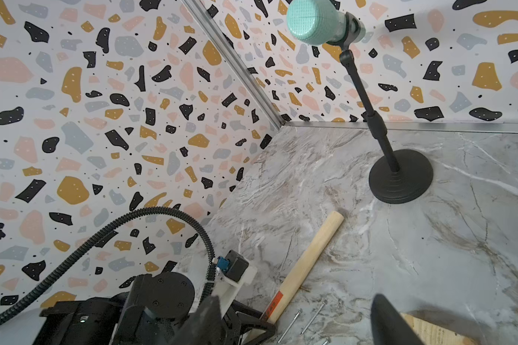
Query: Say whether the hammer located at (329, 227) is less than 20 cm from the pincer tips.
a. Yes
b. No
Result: b. No
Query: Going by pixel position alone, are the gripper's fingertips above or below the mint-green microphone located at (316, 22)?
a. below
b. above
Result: a. below
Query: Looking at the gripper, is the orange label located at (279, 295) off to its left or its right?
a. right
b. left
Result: b. left
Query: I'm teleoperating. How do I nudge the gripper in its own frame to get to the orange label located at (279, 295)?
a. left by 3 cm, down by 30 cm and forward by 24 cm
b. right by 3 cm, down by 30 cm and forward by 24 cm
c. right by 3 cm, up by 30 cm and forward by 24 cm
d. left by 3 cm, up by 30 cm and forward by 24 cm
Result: a. left by 3 cm, down by 30 cm and forward by 24 cm
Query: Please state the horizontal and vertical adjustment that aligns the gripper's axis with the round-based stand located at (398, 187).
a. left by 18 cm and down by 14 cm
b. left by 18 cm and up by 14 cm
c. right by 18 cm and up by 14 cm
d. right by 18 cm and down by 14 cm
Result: d. right by 18 cm and down by 14 cm
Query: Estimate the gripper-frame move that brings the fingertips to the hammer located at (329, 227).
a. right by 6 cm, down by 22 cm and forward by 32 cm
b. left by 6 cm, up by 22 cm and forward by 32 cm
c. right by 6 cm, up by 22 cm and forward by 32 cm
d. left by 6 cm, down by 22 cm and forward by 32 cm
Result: a. right by 6 cm, down by 22 cm and forward by 32 cm
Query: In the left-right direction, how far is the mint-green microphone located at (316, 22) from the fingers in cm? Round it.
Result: right by 2 cm
